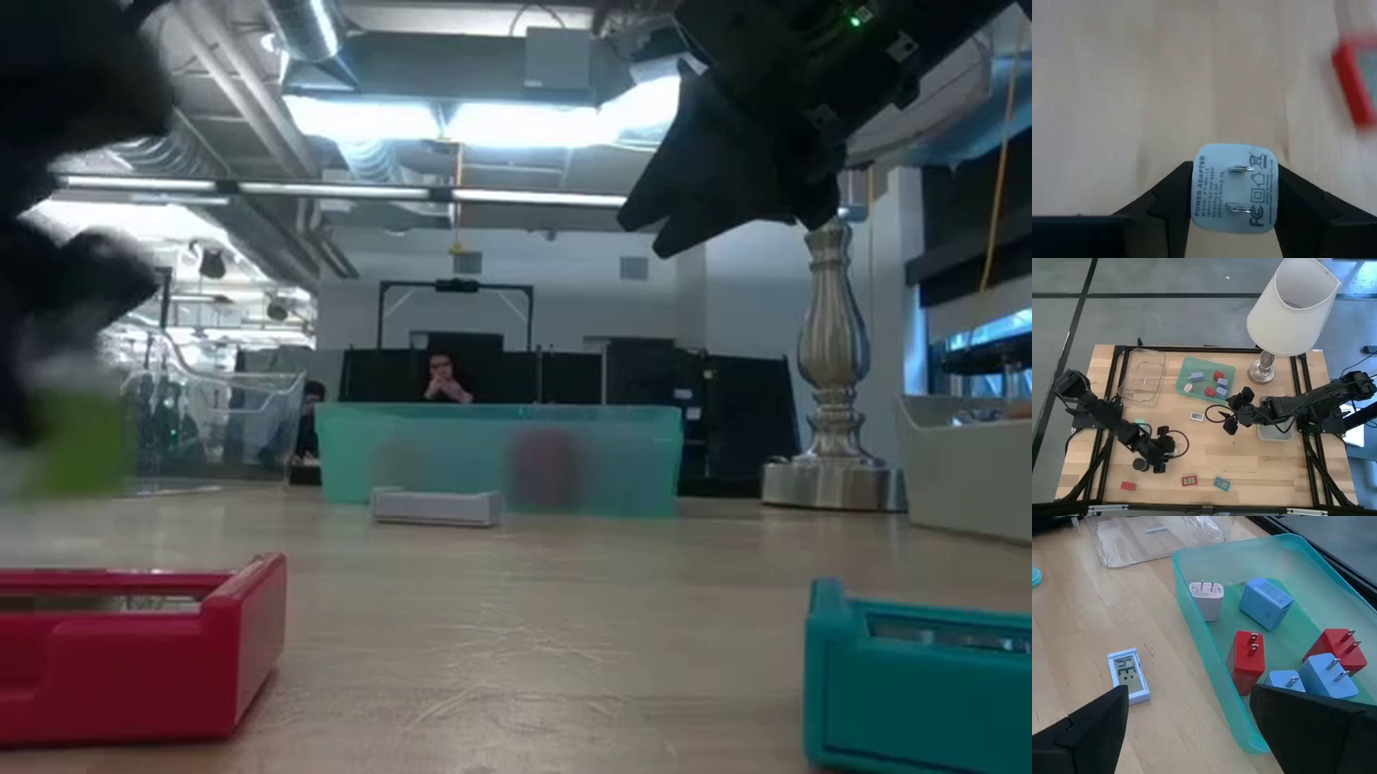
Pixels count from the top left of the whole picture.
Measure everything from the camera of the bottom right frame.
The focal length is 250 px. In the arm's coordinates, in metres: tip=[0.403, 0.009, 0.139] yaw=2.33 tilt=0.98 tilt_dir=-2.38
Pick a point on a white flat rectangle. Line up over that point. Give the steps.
White flat rectangle: at (1128, 676)
Going straight down, the gripper lands at: (1183, 769)
Offset right in the image ≈ -0.058 m
Offset up in the image ≈ 0.094 m
Image right, in the arm's axes = (cos(yaw), sin(yaw)) = (cos(2.33), sin(2.33)) = (-0.688, 0.725)
Image up, in the arm's axes = (-sin(yaw), cos(yaw)) = (-0.725, -0.688)
Move = offset right * image right + offset up * image up = -0.058 * (-0.688, 0.725) + 0.094 * (-0.725, -0.688) = (-0.028, -0.107) m
Goal = tip + move = (0.403, 0.009) + (-0.028, -0.107) = (0.375, -0.098) m
Length of the move = sqrt((-0.028)^2 + (-0.107)^2) = 0.111 m
Already lined up (within 0.02 m)? 0.111 >= 0.02, so no
